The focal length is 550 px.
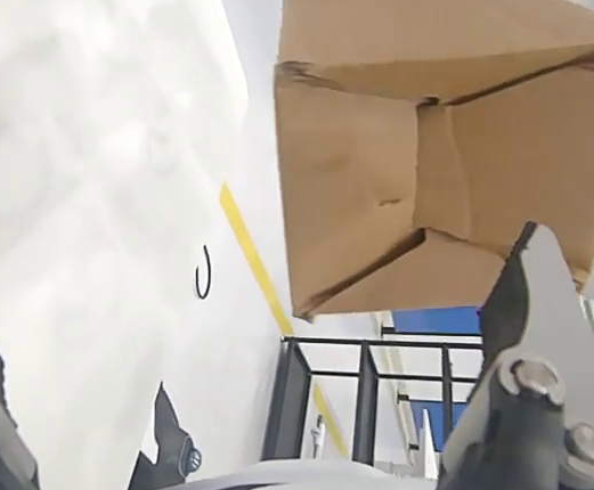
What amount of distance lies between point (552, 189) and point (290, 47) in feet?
0.262

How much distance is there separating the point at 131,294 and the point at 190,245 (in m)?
0.109

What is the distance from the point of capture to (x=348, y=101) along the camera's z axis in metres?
0.137

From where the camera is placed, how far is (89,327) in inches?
13.73

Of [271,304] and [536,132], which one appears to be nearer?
[536,132]

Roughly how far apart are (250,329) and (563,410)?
227.2cm

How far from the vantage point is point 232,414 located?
6.887 feet

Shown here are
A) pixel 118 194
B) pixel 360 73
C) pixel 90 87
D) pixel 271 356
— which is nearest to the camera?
pixel 360 73

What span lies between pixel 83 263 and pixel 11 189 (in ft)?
0.257

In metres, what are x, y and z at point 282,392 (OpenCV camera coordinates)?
(-0.071, 0.667, 2.540)

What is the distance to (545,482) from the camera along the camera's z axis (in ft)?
0.242

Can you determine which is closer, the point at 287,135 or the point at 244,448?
the point at 287,135

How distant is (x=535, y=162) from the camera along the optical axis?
5.87 inches

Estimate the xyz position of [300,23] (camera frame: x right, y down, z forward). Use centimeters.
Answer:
(0.1, -6.5, 15.7)

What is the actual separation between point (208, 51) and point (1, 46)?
0.301 m

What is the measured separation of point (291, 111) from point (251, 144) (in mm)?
2313

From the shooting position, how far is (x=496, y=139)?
0.148 metres

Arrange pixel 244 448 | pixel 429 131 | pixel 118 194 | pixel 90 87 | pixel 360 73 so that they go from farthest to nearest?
1. pixel 244 448
2. pixel 118 194
3. pixel 90 87
4. pixel 429 131
5. pixel 360 73

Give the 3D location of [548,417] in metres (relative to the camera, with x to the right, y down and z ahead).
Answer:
(0.035, 0.024, 0.081)

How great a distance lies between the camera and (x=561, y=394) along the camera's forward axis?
8.4 cm

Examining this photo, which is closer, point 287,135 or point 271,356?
point 287,135

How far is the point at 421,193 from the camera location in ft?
0.530

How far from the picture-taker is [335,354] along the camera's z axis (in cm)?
309.5
